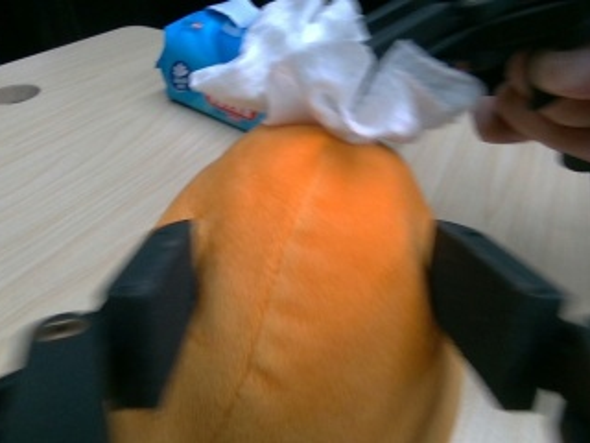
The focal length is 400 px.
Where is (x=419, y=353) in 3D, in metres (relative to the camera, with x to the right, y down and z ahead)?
(0.027, 0.029, 0.090)

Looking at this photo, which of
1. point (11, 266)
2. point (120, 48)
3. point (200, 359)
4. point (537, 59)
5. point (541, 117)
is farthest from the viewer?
point (120, 48)

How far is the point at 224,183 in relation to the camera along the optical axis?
0.10 m

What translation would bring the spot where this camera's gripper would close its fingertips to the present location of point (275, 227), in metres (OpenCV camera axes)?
(-0.009, -0.006, -0.014)

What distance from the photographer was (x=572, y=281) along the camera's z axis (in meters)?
0.24

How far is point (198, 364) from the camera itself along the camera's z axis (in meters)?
0.08

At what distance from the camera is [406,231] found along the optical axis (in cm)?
9.4

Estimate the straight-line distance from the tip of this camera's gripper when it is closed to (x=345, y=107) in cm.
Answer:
4.1

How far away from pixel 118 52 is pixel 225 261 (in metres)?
0.51

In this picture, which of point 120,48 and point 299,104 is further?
point 120,48

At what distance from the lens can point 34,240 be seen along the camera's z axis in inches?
9.44

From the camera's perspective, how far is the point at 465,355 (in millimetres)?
84

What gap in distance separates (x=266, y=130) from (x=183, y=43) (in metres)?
0.27

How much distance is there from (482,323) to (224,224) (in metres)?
0.06

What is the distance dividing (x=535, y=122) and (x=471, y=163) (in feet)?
0.52

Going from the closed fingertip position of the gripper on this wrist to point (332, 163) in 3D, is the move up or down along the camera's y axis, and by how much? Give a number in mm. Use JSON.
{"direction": "up", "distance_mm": 24}

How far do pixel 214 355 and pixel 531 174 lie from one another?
0.33 metres

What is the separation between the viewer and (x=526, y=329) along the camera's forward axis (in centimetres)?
7.0

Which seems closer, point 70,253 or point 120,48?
point 70,253

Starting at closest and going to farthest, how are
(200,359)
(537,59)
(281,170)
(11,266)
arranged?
(200,359) < (281,170) < (537,59) < (11,266)

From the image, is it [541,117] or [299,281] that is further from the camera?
[541,117]

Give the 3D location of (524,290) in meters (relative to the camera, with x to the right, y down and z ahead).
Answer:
(0.039, 0.012, 0.069)

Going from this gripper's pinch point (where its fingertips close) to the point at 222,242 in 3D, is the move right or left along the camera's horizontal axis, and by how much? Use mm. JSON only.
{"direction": "left", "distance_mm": 20}

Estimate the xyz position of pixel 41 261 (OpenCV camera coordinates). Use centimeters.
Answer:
(-14.9, 2.3, 22.8)

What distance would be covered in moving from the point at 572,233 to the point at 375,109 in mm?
230

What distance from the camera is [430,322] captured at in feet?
0.31

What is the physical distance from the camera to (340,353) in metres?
0.10
